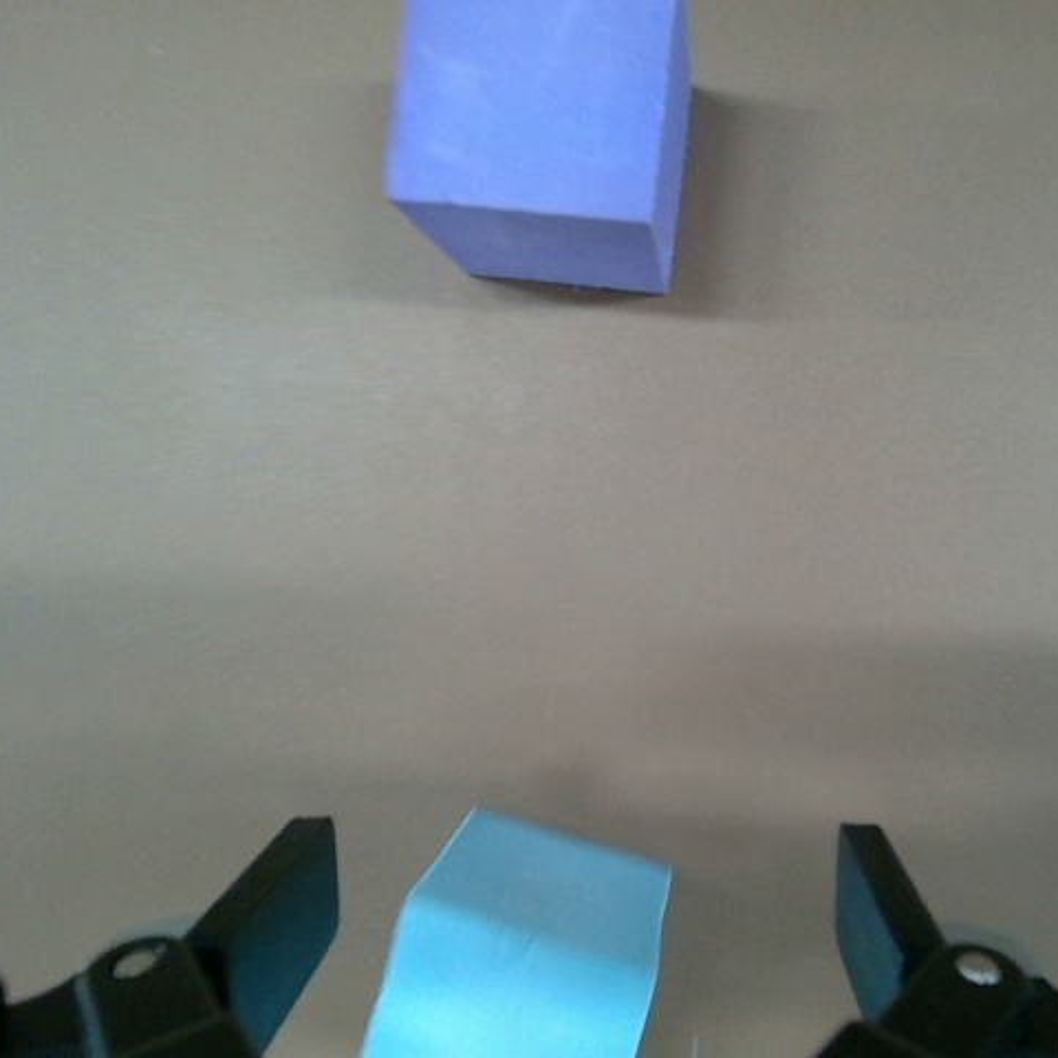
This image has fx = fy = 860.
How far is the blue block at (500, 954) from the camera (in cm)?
18.2
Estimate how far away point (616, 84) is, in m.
0.18
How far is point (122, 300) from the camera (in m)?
0.25
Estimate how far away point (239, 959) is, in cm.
11.4
